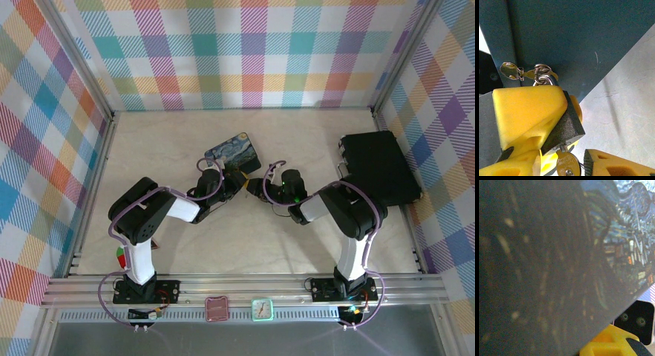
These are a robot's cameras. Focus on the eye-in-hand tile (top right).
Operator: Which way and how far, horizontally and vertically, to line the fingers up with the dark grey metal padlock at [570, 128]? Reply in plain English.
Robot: To point right at the dark grey metal padlock at [570, 128], I need to shift 4 millimetres right and 23 millimetres up.
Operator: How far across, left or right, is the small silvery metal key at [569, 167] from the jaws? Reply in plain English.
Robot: For the fingers to line up with the small silvery metal key at [569, 167], the hand should shift 3 millimetres right.
